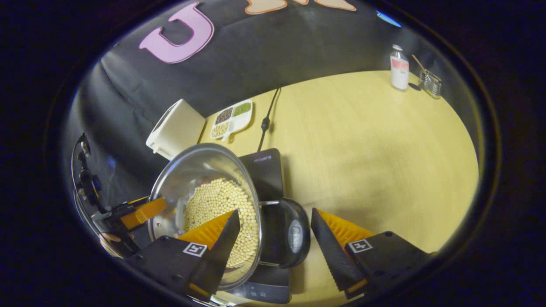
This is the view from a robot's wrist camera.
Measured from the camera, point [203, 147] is 21.1 cm away.
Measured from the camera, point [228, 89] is 42.7 cm away.
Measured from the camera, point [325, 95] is 34.7 cm away.
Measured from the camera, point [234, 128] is 38.0 cm away.
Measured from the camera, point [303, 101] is 36.5 cm away.
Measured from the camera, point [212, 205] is 21.5 cm away.
